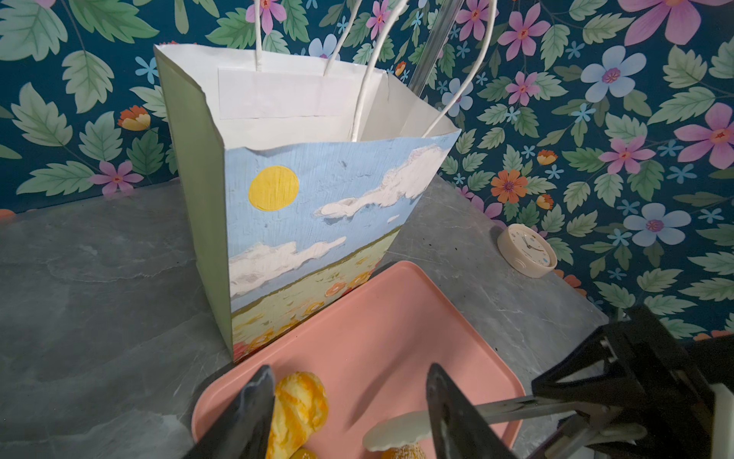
[request] distance from camera to the spot at [102, 243]? In inches, please.
[reply] 13.4 in
[request] distance the spot at [135, 293] and the pink tray near [397, 318]
In inches, please.
[reply] 13.8 in
[request] Okay, how far behind the spot at [284, 314] does the pink tray near [397, 318] sit? In inches, please.
[reply] 4.4 in
